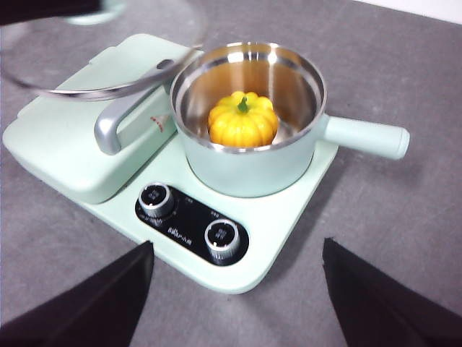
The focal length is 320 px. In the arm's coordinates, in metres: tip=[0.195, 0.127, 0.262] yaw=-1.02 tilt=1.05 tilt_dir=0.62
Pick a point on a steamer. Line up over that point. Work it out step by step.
Steamer: at (250, 170)
Spot straight below the gripper: below the image
Offset right in the image ≈ -0.003 m
Offset up in the image ≈ 0.140 m
Image right, in the arm's axes = (cos(yaw), sin(yaw)) = (cos(-1.02), sin(-1.02)) = (0.523, -0.852)
Image up, in the arm's axes = (-sin(yaw), cos(yaw)) = (0.852, 0.523)
Move = offset right · image right + offset up · image up = -0.003 · (0.523, -0.852) + 0.140 · (0.852, 0.523) = (0.118, 0.076) m
New position = tip + move = (0.195, 0.127) + (0.118, 0.076) = (0.313, 0.203) m
Distance to move = √(0.118² + 0.076²) = 0.140 m
Lined up to begin with (within 0.02 m)? 0.140 ≥ 0.02, so no
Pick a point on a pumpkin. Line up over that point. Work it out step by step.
Pumpkin: at (242, 119)
Spot straight below the gripper: below the image
Offset right in the image ≈ -0.009 m
Offset up in the image ≈ 0.212 m
Image right, in the arm's axes = (cos(yaw), sin(yaw)) = (cos(-1.02), sin(-1.02)) = (0.523, -0.852)
Image up, in the arm's axes = (-sin(yaw), cos(yaw)) = (0.852, 0.523)
Move = offset right · image right + offset up · image up = -0.009 · (0.523, -0.852) + 0.212 · (0.852, 0.523) = (0.176, 0.119) m
New position = tip + move = (0.195, 0.127) + (0.176, 0.119) = (0.371, 0.246) m
Distance to move = √(0.176² + 0.119²) = 0.212 m
Lined up to begin with (within 0.02 m)? 0.212 ≥ 0.02, so no
